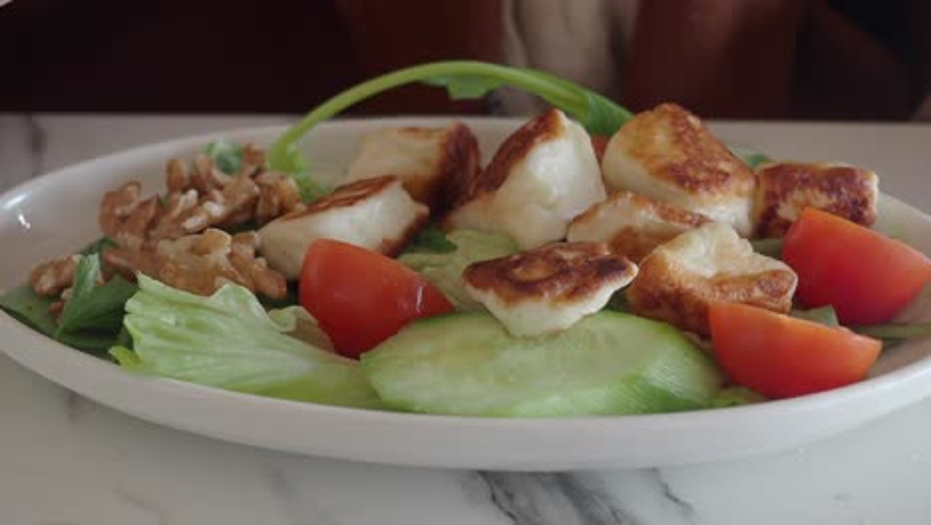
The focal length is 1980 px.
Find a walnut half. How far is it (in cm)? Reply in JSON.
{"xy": [201, 263], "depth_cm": 50.7}
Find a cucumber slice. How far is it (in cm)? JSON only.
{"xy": [542, 366], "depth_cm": 43.9}
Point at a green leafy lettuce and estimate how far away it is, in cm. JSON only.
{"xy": [235, 347], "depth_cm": 45.7}
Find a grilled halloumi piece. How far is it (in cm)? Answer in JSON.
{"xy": [548, 285], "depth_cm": 44.7}
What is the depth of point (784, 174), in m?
0.525
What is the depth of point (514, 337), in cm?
44.7
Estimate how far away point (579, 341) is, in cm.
44.7
